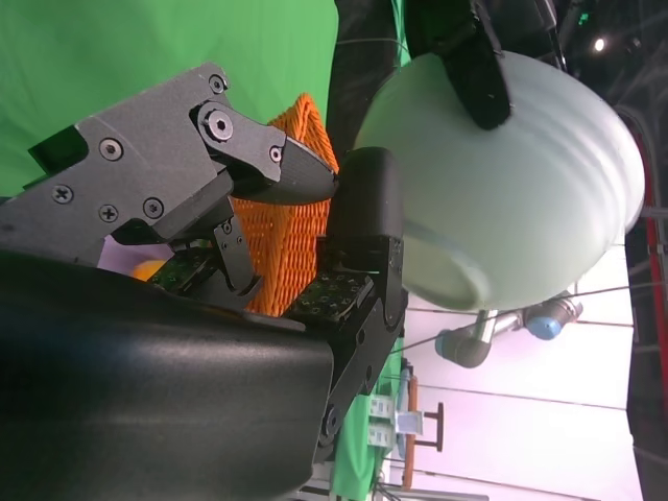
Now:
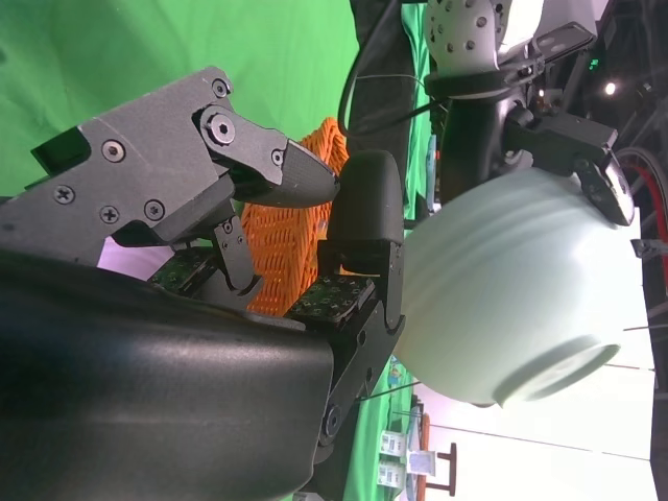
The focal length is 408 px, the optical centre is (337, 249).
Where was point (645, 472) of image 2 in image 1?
[621, 422]
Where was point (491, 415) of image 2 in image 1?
[477, 374]
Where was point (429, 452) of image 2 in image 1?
[416, 412]
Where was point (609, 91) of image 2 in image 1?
[598, 47]
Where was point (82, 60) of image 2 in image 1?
[41, 52]
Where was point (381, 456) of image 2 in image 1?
[371, 418]
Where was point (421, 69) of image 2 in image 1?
[403, 31]
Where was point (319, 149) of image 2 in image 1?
[294, 128]
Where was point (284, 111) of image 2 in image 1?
[260, 86]
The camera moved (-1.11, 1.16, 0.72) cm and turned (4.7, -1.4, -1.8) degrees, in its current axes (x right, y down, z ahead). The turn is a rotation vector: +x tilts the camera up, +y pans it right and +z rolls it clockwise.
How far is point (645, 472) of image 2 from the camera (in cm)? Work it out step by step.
Same point in image 1: (621, 422)
Lens distortion: small
Without the rotation = (621, 422) rotated by (-4.7, 1.4, 1.8) degrees = (642, 476)
Disparity in y = 476 - 472 = 4 px, too small to triangulate
Estimated depth ≈ 165.0 cm
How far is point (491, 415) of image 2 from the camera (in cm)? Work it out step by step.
Same point in image 1: (477, 374)
Lens distortion: small
Without the rotation = (477, 374) rotated by (-4.7, 1.4, 1.8) degrees = (488, 418)
Disparity in x = 488 - 491 = -3 px, too small to triangulate
Estimated depth ≈ 186.0 cm
